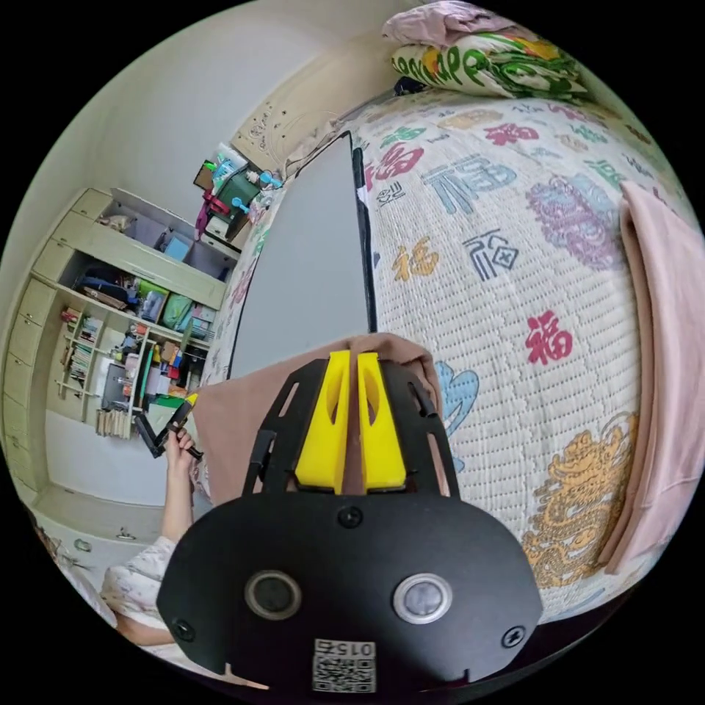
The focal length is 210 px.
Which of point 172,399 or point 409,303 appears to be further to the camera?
point 172,399

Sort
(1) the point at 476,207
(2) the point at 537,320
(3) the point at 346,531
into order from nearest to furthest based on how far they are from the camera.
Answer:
(3) the point at 346,531
(2) the point at 537,320
(1) the point at 476,207

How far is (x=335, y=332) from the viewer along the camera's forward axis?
1.142 feet

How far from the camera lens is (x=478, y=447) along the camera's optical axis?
192 mm

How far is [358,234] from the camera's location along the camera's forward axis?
0.39 meters

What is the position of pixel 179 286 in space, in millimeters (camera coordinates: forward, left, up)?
(2195, 2442, 997)

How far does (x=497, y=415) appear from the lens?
0.620 ft

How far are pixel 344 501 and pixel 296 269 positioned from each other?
1.874ft

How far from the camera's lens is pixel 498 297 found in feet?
0.70

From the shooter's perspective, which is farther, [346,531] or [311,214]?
[311,214]

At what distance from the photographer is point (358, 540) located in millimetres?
39

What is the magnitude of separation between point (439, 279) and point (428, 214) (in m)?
0.15

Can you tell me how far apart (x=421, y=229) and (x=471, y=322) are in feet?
0.64

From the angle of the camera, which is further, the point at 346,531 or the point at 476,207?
the point at 476,207

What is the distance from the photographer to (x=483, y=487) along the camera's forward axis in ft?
0.57

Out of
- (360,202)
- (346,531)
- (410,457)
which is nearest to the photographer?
(346,531)

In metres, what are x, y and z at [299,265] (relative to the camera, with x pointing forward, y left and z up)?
(0.520, 0.148, 0.249)

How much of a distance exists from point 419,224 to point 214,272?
12.196ft

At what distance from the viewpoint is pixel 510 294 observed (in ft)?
0.68

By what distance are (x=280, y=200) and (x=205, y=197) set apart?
1.43m

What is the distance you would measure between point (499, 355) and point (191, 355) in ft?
10.15

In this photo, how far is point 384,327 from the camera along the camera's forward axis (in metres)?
0.31

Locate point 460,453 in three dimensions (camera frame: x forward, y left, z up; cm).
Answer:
(20.0, -12.0, -10.8)
